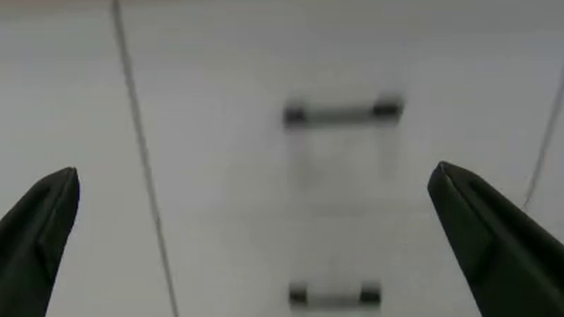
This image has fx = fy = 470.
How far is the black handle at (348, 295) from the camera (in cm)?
51.1
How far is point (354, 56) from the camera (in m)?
0.369
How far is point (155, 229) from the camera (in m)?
0.466
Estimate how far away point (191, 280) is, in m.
0.499
